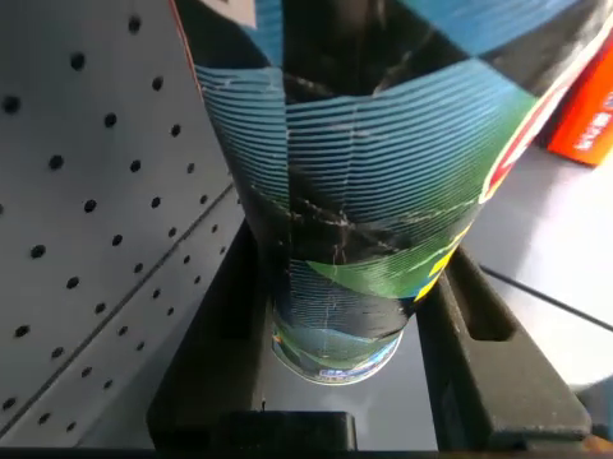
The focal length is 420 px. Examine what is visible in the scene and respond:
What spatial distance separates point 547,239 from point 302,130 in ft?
0.983

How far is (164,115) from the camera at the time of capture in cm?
18.2

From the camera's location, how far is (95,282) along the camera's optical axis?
188 millimetres

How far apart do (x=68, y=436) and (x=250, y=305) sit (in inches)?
7.25

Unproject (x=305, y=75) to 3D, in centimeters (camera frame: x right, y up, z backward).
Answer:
(0.0, 1.5, -4.3)

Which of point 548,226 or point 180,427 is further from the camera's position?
point 548,226

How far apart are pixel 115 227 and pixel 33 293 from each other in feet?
0.133

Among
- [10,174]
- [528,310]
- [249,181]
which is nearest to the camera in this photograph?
[249,181]

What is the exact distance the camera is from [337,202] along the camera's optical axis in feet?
0.182

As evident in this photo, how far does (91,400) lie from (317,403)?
4.64 inches

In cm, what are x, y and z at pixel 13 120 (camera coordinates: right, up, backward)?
(-9.1, 3.4, -13.0)

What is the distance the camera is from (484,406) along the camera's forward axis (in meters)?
0.067

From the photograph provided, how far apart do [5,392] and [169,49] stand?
0.154m

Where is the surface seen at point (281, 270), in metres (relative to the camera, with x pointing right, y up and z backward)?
(-0.005, -0.008, -0.078)

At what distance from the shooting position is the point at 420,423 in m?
0.222

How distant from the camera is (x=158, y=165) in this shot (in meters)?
0.191

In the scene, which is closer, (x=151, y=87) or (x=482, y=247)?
(x=151, y=87)

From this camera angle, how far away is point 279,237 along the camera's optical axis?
0.224ft

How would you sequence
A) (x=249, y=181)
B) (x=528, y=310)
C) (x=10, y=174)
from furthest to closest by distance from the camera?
(x=528, y=310), (x=10, y=174), (x=249, y=181)

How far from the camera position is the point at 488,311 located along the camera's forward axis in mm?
87

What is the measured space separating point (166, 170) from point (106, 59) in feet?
0.188

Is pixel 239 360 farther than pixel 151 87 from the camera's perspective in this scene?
No

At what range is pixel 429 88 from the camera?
42mm
